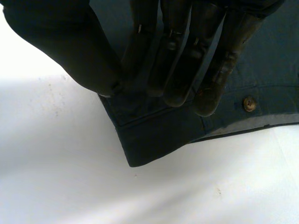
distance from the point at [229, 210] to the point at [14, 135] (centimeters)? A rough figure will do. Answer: 25 centimeters
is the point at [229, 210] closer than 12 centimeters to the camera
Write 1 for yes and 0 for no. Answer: 0
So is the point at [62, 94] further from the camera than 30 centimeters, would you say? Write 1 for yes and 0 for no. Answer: 0
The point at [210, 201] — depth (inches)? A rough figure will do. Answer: 9 inches
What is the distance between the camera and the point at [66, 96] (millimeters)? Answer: 181 millimeters
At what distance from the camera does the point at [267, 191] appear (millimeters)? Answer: 244 millimeters
